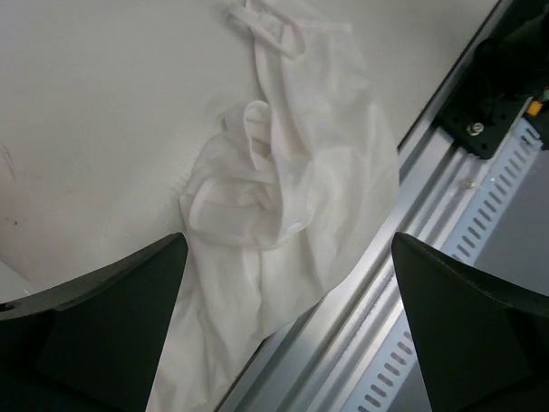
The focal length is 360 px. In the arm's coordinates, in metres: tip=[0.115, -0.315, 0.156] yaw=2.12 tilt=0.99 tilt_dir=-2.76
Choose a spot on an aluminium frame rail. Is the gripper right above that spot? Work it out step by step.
Aluminium frame rail: at (366, 300)
Going straight down, the gripper lands at: (252, 236)
Offset right in the picture ≈ 0.105 m
Offset up in the picture ≈ -0.057 m
Picture right, in the arm's axes = (cos(yaw), sin(yaw)) = (cos(2.12), sin(2.12)) = (-0.522, 0.853)
Picture up, in the arm's axes = (-sin(yaw), cos(yaw)) = (-0.853, -0.522)
Move = offset right × picture right + offset up × picture up = 0.105 × (-0.522, 0.853) + (-0.057) × (-0.853, -0.522) = (-0.006, 0.119) m
Target = tip + move = (0.115, -0.315) + (-0.006, 0.119) = (0.109, -0.196) m
Length of the move = √((-0.006)² + 0.119²) = 0.119 m
Lined up (within 0.02 m)? 0.119 ≥ 0.02, so no
